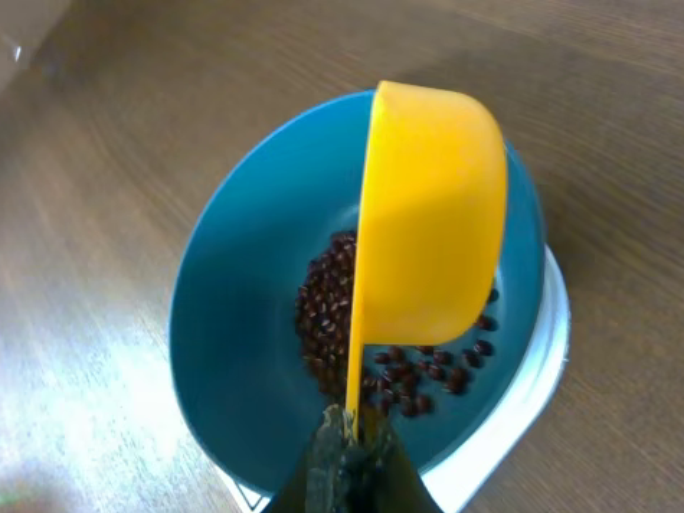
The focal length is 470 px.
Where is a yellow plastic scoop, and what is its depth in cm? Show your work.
Location: (437, 167)
Opposite edges: (358, 258), (494, 270)
Size in pixels = √((494 - 358)² + (270 - 258)²) = 137 px
True size ≈ 2.6 cm
Depth = focal length · true size / size in pixels = 470 · 2.6 / 137 = 8.9 cm
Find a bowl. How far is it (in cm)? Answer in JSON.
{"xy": [282, 202], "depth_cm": 25.2}
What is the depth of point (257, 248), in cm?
25.3
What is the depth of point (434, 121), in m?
0.088
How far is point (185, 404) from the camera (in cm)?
19.5
